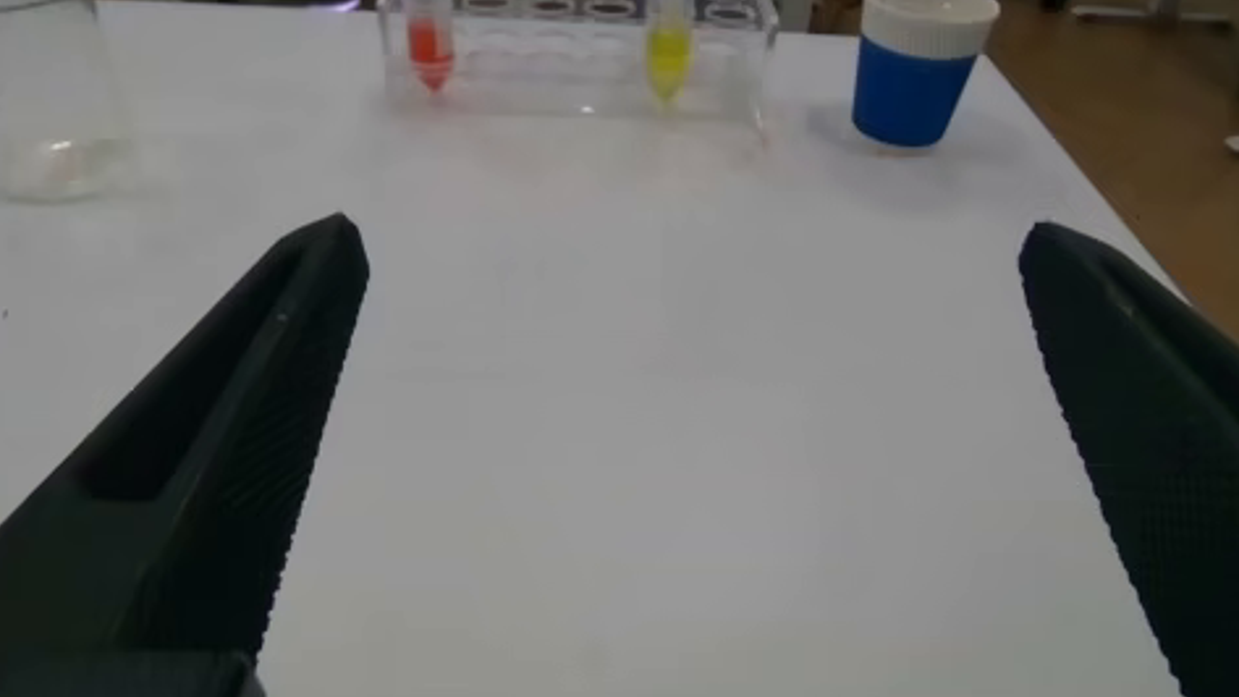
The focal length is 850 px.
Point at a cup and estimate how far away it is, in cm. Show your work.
Location: (931, 17)
Edges: (861, 56), (973, 67)
Apparent span = √((973 - 861)² + (67 - 56)²) = 113 px
Actual span ≈ 6.4 cm
Distance from the camera = focal length × actual span / apparent span = 850 × 6.4 / 113 = 48.1 cm
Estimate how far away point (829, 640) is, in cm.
27.6
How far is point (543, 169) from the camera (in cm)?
49.8
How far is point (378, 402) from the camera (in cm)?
34.7
